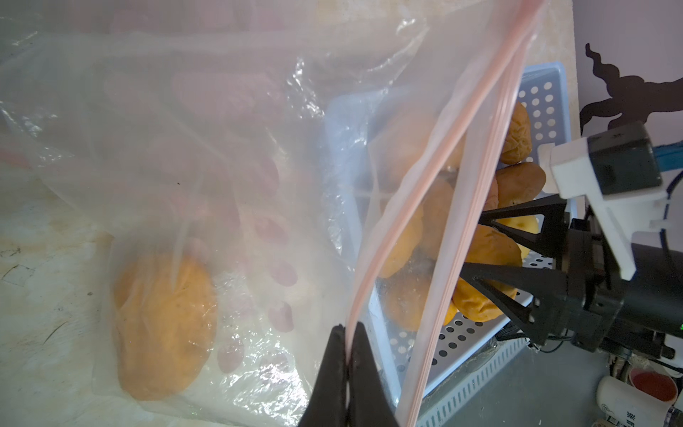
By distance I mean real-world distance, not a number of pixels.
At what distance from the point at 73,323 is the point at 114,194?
9.2cm

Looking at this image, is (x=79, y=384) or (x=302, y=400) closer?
(x=79, y=384)

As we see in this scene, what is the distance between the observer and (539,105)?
0.325 metres

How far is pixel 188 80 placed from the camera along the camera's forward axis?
0.197 meters

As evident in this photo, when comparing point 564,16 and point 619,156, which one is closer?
point 619,156

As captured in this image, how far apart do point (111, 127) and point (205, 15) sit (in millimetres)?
113

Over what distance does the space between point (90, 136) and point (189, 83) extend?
3.07 inches

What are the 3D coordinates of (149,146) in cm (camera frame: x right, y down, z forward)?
(-15.4, -4.3, 18.8)

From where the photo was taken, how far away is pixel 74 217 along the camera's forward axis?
0.172 metres

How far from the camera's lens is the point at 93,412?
182mm

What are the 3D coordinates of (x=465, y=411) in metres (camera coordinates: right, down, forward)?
(0.188, 0.299, 0.369)

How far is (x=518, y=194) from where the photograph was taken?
12.32 inches

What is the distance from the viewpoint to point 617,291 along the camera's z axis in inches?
6.19

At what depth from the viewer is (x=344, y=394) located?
0.220 feet

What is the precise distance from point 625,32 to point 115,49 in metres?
0.819

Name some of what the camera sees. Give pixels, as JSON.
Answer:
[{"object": "clear plastic zipper bag", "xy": [221, 130]}]

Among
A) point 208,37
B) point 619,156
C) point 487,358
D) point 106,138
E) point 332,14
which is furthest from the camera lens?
point 487,358

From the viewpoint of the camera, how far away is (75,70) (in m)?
0.168
